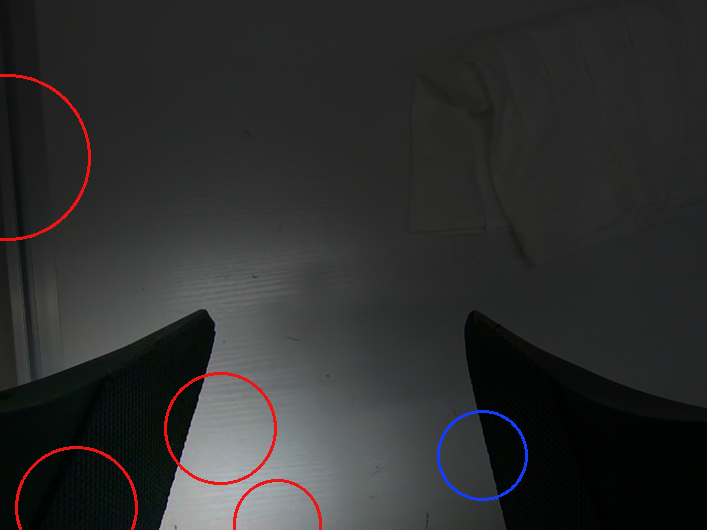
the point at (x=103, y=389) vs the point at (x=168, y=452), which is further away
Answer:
the point at (x=168, y=452)
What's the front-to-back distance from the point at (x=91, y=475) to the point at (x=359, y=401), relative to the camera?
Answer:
0.269 m
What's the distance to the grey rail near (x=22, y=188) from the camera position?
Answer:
0.337 m
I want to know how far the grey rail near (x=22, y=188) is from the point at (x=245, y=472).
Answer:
0.284 m
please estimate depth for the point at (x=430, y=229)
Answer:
0.360 m
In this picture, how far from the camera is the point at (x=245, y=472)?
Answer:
0.339 m
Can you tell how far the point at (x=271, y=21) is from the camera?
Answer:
0.354 m
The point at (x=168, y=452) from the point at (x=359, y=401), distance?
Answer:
0.249 m
